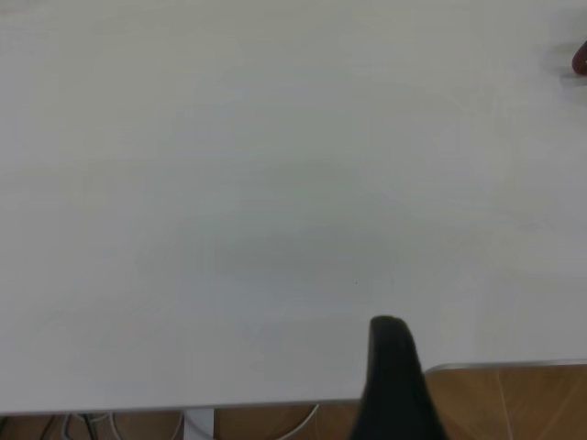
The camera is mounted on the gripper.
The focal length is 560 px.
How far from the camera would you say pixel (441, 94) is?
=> 22.8 in
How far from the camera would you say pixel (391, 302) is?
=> 19.0 in
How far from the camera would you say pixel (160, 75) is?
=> 23.3 in
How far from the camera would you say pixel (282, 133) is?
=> 22.0 in
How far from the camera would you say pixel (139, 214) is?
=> 20.5 in
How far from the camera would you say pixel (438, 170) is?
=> 21.2 in
